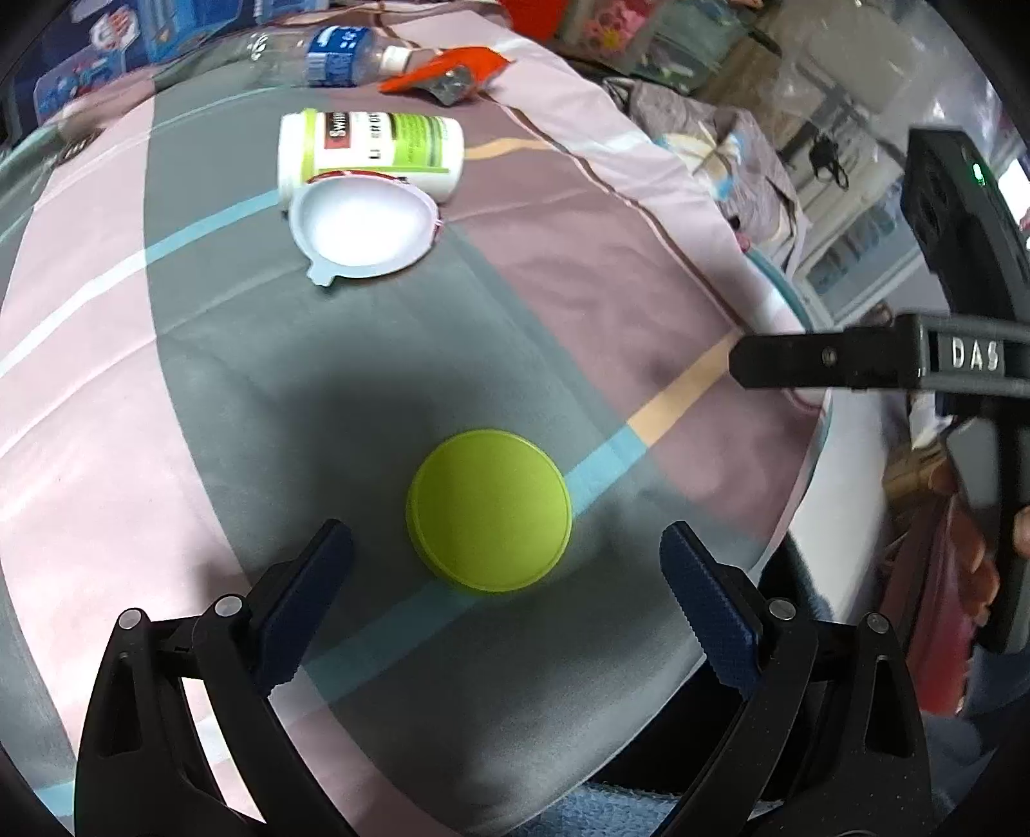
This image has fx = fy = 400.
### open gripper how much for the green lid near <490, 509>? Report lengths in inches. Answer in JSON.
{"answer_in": 2.1}

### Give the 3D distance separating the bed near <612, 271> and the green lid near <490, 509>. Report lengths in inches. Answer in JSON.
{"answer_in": 6.0}

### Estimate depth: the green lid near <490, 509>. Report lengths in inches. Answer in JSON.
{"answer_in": 4.9}

